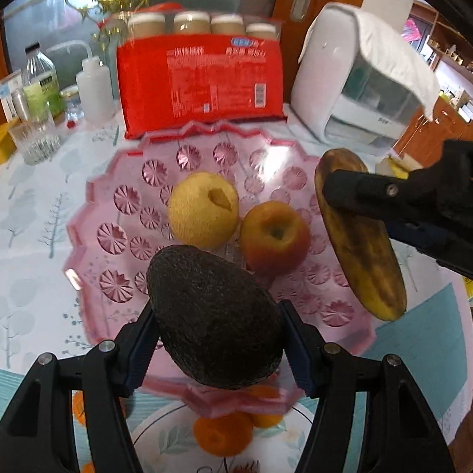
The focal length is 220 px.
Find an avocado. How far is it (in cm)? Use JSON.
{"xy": [221, 324], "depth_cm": 8.0}
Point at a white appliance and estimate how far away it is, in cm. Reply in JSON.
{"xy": [350, 104], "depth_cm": 26.8}
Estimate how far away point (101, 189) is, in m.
0.175
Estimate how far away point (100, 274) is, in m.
0.150
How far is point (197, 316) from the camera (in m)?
0.081
